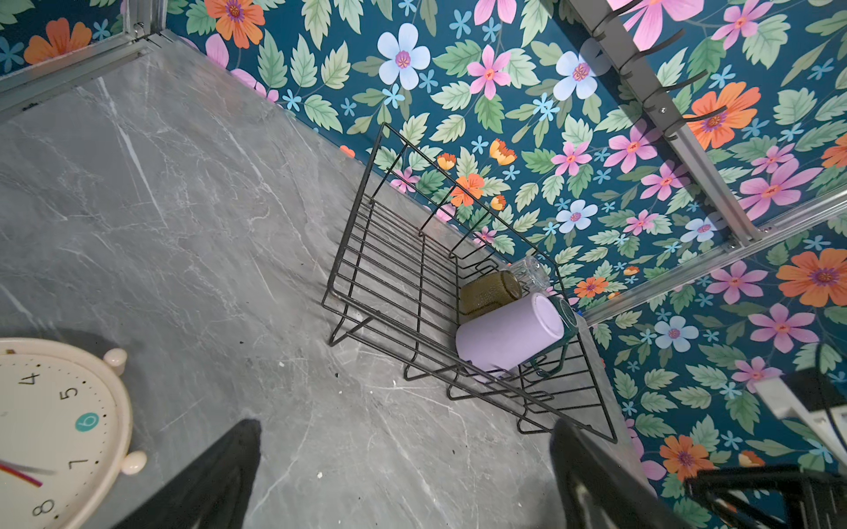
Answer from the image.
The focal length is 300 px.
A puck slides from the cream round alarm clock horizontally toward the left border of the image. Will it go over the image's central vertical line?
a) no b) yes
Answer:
a)
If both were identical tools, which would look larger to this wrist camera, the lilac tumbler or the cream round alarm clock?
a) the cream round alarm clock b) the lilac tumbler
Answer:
a)
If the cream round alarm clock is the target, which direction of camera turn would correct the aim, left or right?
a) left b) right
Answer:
a)
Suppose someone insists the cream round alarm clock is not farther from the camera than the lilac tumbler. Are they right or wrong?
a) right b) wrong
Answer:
a)
